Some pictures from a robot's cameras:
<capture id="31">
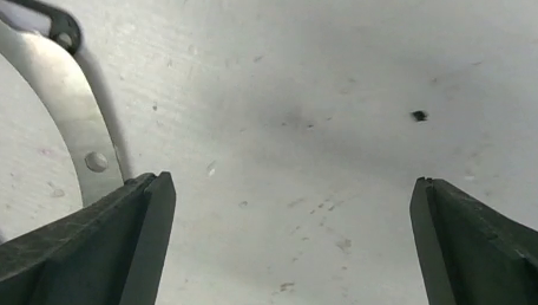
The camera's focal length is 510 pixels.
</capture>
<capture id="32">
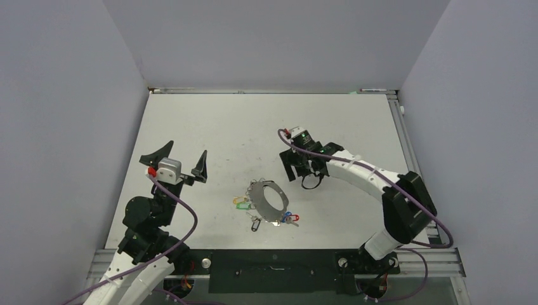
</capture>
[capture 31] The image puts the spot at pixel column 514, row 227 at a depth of 9.7 cm.
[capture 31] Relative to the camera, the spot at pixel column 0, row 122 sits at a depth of 21.6 cm.
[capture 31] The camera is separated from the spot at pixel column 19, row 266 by 8.1 cm.
